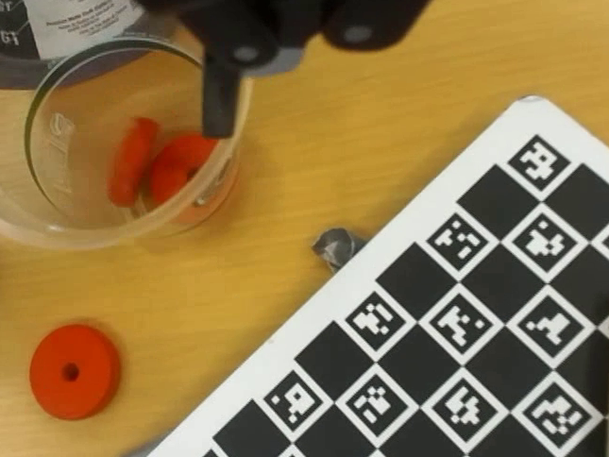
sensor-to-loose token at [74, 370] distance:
27.0 centimetres
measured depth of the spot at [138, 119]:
29.0 centimetres
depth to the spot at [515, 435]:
24.3 centimetres
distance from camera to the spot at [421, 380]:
24.7 centimetres
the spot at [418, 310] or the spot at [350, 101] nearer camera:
the spot at [418, 310]
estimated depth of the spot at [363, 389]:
24.7 centimetres
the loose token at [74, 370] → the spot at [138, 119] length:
10.8 centimetres
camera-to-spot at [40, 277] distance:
28.5 centimetres
